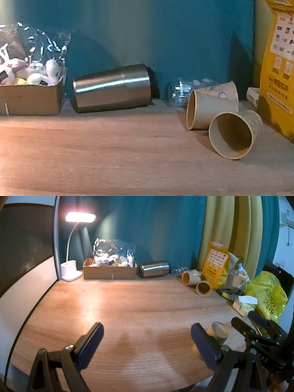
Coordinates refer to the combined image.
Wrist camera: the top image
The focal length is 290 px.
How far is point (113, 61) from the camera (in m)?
0.64
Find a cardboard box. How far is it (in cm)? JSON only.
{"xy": [7, 96], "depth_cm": 54.3}
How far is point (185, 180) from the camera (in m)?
0.37
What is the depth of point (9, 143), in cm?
45.9
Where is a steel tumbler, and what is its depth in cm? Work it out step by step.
Position in the image: (114, 88)
Endpoints: (72, 94), (156, 83)
Size in the image = sqrt((156 - 72)**2 + (94 - 83)**2) = 85 px
Physical size ~ 17.0 cm
Depth = focal length * physical size / size in the image = 290 * 17.0 / 85 = 58.0 cm
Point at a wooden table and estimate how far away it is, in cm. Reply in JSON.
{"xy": [129, 176], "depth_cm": 38.6}
